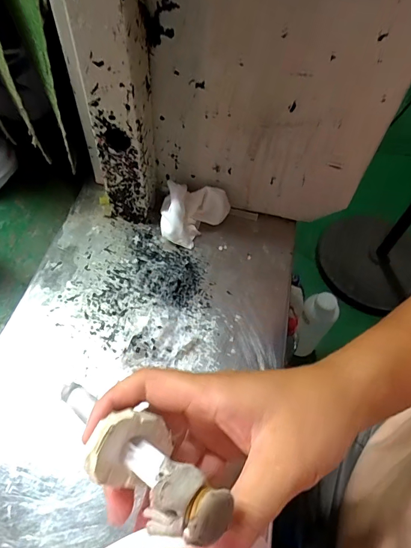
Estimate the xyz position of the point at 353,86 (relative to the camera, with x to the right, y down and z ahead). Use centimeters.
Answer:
(10.9, -13.8, 26.9)

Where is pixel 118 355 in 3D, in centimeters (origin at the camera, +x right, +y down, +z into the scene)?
(-7.1, 6.7, 30.0)

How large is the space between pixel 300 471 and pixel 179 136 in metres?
0.285

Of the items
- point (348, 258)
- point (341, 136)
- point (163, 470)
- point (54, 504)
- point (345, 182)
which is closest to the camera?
point (163, 470)

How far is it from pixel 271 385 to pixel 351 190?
0.233 m

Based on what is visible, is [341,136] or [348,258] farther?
[348,258]

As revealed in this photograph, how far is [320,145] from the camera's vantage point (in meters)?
0.315

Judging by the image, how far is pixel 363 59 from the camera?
0.253m

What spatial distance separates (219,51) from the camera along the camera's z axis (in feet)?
0.878

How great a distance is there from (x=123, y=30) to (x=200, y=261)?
193mm

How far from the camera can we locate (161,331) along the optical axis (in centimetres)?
29.7

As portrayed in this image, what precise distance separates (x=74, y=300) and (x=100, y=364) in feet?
0.215

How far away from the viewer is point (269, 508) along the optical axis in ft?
0.512

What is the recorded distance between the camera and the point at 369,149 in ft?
1.010

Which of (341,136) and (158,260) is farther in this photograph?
(158,260)

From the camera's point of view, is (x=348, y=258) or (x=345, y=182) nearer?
(x=345, y=182)

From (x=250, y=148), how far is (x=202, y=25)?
0.104m

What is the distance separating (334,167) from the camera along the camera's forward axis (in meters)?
0.330

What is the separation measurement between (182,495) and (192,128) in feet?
0.933

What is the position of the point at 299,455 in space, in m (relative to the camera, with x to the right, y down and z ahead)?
(0.043, 0.083, 0.164)

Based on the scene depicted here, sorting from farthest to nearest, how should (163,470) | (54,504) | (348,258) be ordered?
(348,258)
(54,504)
(163,470)

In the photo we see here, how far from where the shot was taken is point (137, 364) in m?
0.295

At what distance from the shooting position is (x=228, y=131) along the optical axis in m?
0.322
